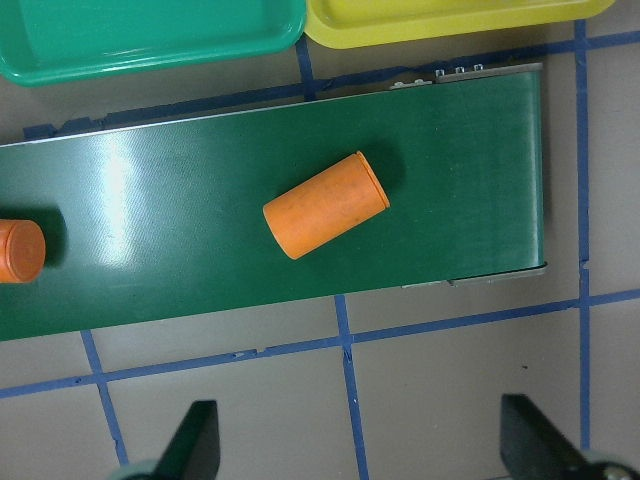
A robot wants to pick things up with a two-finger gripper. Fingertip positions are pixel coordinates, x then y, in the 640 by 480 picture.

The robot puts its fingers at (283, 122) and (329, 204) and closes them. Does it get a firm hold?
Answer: No

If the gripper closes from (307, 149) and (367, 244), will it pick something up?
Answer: Yes

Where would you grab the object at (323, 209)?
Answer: [[302, 165], [347, 244]]

